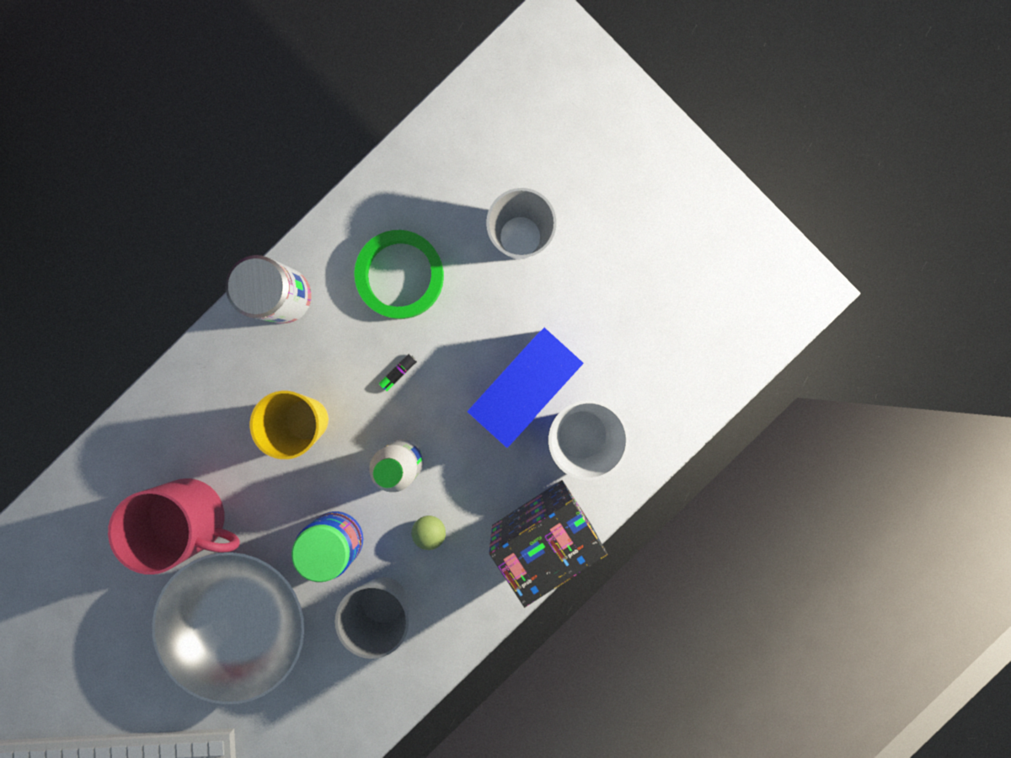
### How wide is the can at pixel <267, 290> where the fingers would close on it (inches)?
2.5 in

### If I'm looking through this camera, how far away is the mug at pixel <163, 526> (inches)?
42.8 in

